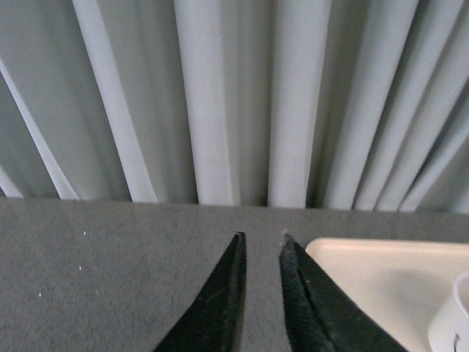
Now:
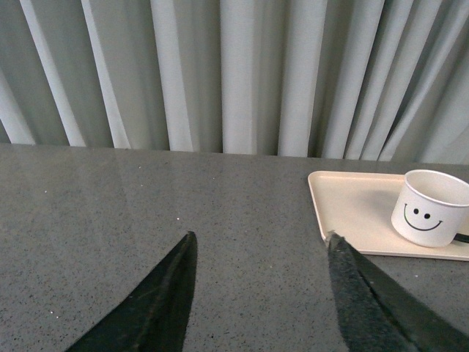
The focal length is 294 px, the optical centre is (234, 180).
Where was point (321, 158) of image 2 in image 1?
[323, 210]
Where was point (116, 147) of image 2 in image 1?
[61, 197]
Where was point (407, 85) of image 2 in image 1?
[442, 121]
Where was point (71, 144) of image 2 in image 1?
[7, 195]
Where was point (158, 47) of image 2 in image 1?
[94, 77]
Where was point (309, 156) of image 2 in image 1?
[308, 204]
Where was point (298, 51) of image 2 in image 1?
[289, 79]
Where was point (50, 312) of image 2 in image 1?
out of view
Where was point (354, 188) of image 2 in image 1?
[370, 265]
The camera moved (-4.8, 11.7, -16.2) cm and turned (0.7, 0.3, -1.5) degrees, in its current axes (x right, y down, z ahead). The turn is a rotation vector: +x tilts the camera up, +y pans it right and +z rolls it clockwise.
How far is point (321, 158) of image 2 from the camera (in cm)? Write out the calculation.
Same point in image 1: (323, 210)
Lens distortion: small
Without the rotation = (323, 210) rotated by (-0.7, -0.3, 1.5) degrees = (321, 216)
Disparity in y = 216 - 158 = 58 px
Pixels from centre = 216 - 180 = 36 px
Depth = (focal length * move down - pixels from centre * move ahead) / disparity = (294 * 11.7 - 36 * (-16.2)) / 58 = (3439.8 - (-583.2)) / 58 = 4023 / 58 = 69.4 cm
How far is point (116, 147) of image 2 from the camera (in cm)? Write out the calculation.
Same point in image 1: (61, 197)
Lens distortion: small
Without the rotation = (61, 197) rotated by (-0.7, -0.3, 1.5) degrees = (58, 196)
Disparity in x = 58 - 116 = -58 px
Pixels from centre = 58 - 234 = -176 px
Depth = (focal length * move right - pixels from centre * move ahead) / disparity = (294 * (-4.8) - (-176) * (-16.2)) / (-58) = (-1411.2 - 2851.2) / (-58) = -4262.4 / (-58) = 73.5 cm
